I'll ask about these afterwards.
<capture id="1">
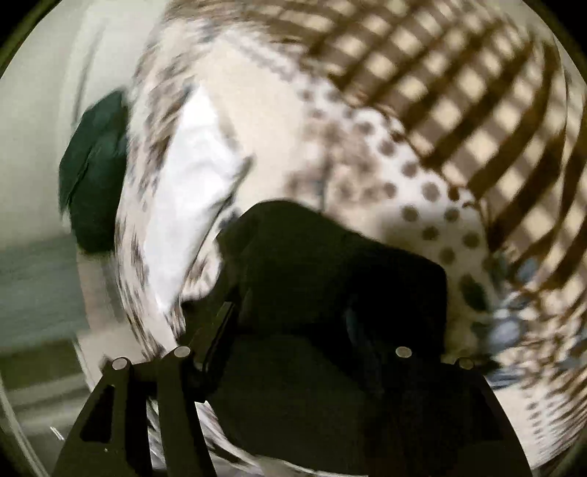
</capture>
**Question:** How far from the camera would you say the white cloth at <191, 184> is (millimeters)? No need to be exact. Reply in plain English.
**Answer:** In camera coordinates, the white cloth at <191, 184> has a depth of 261 mm.

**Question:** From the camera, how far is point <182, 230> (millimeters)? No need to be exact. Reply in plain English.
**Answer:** From where the picture was taken, point <182, 230> is about 298 mm away.

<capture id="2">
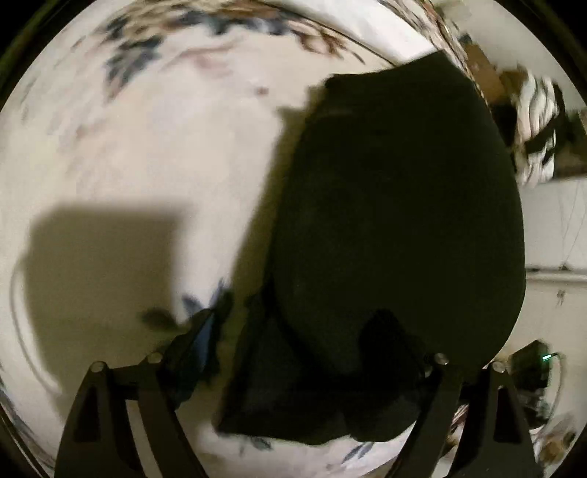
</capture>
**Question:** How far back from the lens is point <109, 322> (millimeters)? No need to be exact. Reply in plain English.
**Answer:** Looking through the camera, point <109, 322> is about 78 mm away.

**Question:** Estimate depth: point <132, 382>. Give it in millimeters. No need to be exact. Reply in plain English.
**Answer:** The camera's distance to point <132, 382> comes out to 54 mm.

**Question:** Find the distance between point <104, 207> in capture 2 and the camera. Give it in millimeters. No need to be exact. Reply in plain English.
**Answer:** Point <104, 207> in capture 2 lies at roughly 78 mm from the camera.

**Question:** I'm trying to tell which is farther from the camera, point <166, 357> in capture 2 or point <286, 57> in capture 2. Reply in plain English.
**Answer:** For point <166, 357> in capture 2 versus point <286, 57> in capture 2, the deeper object is point <286, 57> in capture 2.

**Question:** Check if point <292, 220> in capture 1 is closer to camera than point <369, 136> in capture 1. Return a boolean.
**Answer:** false

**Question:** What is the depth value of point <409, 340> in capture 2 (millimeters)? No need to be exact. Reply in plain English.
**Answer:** From the look of it, point <409, 340> in capture 2 is 78 mm from the camera.

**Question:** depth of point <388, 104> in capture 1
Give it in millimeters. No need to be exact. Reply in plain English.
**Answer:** The camera's distance to point <388, 104> in capture 1 comes out to 111 mm.

